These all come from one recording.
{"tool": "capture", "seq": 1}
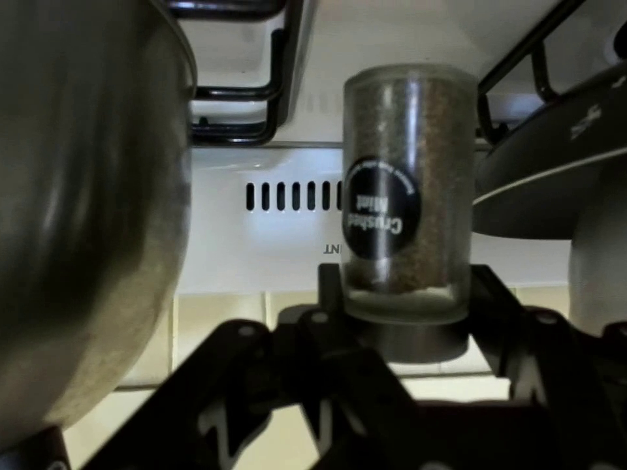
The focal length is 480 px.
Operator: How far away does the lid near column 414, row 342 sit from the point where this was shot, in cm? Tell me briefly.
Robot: Roughly 13.6cm from the viewpoint.
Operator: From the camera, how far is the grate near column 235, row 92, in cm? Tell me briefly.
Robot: 20.2cm or so.
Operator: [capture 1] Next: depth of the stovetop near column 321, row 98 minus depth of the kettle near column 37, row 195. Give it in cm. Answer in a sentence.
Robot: It's 16.8cm farther away.
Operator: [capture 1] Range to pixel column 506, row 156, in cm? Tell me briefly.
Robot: Somewhere near 19.9cm.
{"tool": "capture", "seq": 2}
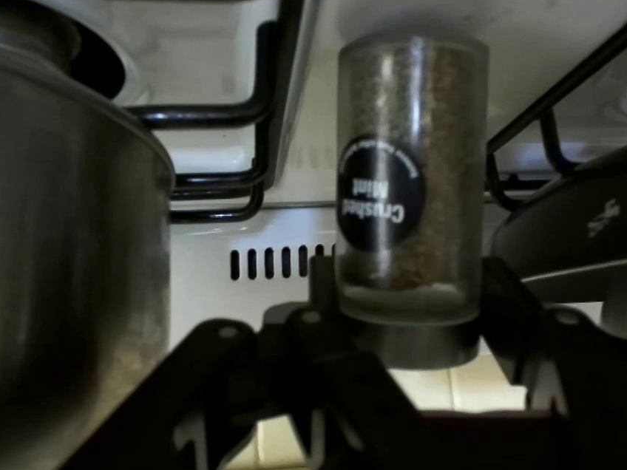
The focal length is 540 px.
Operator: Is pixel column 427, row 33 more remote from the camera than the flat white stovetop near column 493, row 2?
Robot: Nope.
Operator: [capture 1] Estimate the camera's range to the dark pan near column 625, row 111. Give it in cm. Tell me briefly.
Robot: Close to 14.9cm.
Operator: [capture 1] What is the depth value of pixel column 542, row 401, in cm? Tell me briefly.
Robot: 8.8cm.
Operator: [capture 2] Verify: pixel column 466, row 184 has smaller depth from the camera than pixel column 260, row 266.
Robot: Yep.
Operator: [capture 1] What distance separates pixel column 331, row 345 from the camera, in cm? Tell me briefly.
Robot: Looks like 10.6cm.
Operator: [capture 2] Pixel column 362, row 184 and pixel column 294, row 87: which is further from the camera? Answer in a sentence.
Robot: Pixel column 294, row 87 is further away.
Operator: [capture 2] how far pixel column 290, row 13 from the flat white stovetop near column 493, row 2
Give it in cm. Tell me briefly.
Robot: About 5.7cm apart.
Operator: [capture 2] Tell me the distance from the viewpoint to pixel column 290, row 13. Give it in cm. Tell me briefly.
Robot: Roughly 15.0cm from the viewpoint.
